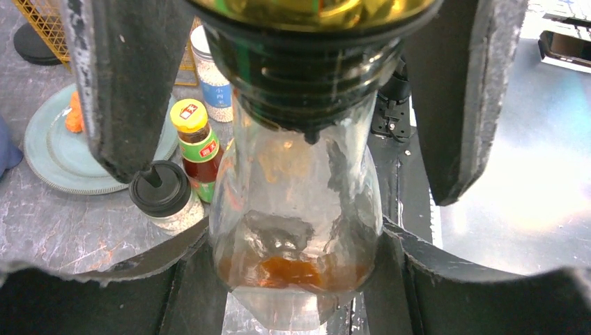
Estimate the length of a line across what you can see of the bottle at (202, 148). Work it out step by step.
Physical size ≈ 4.0 cm
Opposite edges: (181, 154), (219, 144)
Size in pixels = √((219 - 181)² + (154 - 144)²) = 39 px
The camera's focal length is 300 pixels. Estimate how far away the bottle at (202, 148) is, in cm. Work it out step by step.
Depth = focal length × physical size / size in pixels = 300 × 4.0 / 39 = 30.8 cm
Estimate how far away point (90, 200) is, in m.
0.421
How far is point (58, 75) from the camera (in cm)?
51.2
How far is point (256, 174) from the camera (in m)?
0.076
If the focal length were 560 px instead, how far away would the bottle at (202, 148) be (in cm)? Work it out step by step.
Depth = focal length × physical size / size in pixels = 560 × 4.0 / 39 = 57.4 cm
